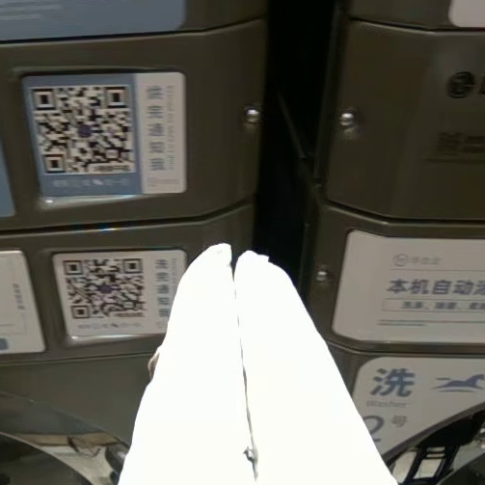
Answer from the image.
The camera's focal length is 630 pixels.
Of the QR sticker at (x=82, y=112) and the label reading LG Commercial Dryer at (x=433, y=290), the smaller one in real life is the QR sticker.
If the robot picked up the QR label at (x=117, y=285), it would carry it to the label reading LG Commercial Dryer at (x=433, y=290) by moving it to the right in the frame.
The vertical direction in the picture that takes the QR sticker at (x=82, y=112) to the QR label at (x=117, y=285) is down.
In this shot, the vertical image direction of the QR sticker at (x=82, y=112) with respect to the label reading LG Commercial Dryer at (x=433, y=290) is up.
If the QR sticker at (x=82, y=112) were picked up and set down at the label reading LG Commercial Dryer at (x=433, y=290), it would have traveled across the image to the right.
